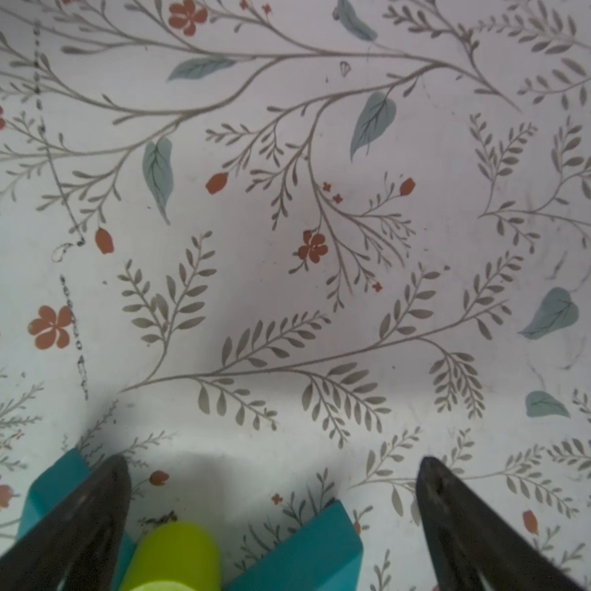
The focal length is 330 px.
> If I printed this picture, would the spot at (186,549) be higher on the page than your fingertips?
no
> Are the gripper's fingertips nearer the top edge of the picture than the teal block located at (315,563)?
yes
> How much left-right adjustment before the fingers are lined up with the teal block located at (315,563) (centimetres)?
right: 1.4
